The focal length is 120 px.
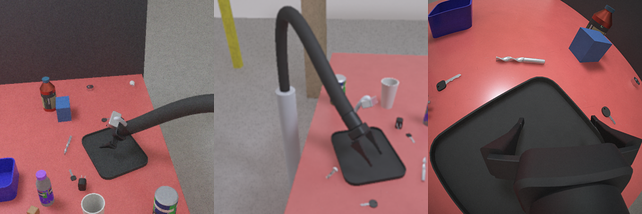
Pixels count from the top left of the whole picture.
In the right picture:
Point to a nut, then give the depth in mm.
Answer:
(634, 82), 303 mm

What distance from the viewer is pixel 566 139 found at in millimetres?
175

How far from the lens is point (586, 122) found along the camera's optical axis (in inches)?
7.63

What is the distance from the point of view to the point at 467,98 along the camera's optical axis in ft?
0.567

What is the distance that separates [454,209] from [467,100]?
167 millimetres

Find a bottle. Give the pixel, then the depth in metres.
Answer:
(601, 20), 0.238 metres

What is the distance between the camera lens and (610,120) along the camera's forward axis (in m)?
0.216

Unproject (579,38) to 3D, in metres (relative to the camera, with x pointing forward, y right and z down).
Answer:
(0.249, 0.105, -0.168)

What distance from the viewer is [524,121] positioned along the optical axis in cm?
17.4

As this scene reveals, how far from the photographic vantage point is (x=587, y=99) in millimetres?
225

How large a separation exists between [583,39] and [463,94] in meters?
0.277

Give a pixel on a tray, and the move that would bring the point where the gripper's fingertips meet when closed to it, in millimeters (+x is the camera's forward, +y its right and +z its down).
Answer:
(493,121), offset (9, -89, 4)

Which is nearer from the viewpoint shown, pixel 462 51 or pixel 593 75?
pixel 462 51

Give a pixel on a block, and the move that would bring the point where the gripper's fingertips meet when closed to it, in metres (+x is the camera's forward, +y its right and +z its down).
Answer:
(589,45), offset (0.074, 0.091, -0.157)

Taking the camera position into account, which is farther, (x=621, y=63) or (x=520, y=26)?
(x=621, y=63)

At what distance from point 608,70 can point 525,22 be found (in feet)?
0.976

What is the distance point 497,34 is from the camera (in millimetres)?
260

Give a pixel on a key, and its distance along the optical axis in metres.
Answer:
(607,113), 0.217 metres

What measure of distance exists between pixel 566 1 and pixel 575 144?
0.906m

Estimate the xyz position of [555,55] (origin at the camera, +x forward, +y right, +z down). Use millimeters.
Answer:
(265, 47, -122)

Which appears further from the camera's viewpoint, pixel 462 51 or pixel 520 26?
pixel 520 26

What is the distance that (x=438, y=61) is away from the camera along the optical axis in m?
0.190
